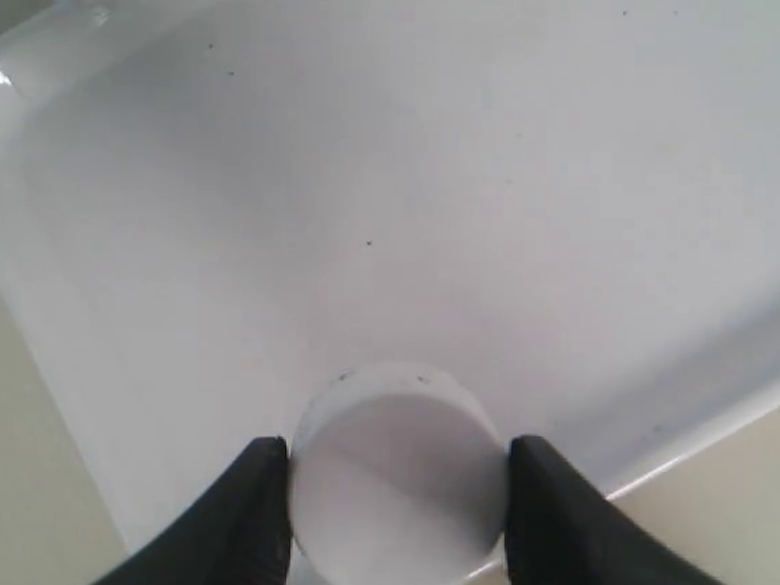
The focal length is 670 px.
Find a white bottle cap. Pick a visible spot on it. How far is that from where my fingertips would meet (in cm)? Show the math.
Where the fingertips would meet: at (401, 489), depth ≈ 12.0 cm
White bottle cap: at (396, 498), depth ≈ 9.9 cm
Ahead = object depth − fingertip depth = 9.9 − 12.0 = -2.1 cm
Right of the fingertips ≈ -0.1 cm
Down from the fingertips ≈ -0.4 cm
Straight-line distance = √(ahead² + right² + down²) = √((-2.1)² + (-0.1)² + (-0.4)²) = 2.1 cm
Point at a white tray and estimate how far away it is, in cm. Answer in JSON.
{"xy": [407, 190], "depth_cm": 19.6}
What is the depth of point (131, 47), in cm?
20.7
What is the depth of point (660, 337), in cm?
18.5
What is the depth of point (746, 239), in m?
0.188
